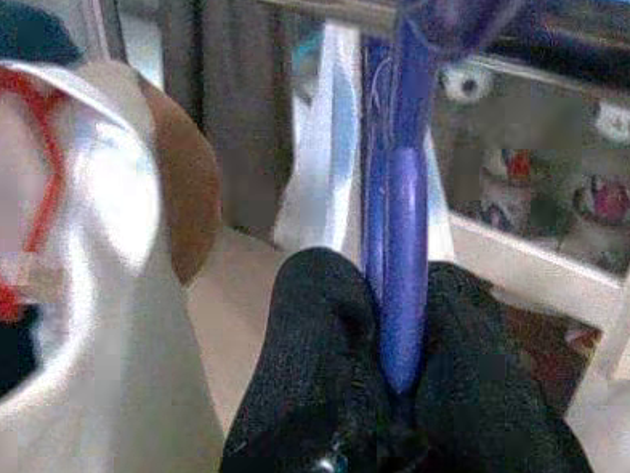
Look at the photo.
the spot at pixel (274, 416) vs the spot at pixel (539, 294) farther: spot at pixel (539, 294)
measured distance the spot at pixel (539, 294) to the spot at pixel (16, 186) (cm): 61
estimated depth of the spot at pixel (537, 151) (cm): 70
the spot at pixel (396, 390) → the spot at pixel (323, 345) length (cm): 1
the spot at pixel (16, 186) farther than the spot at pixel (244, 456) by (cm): 13
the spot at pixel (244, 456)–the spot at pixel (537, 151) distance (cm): 70
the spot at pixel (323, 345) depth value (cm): 7
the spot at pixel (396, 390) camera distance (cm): 7
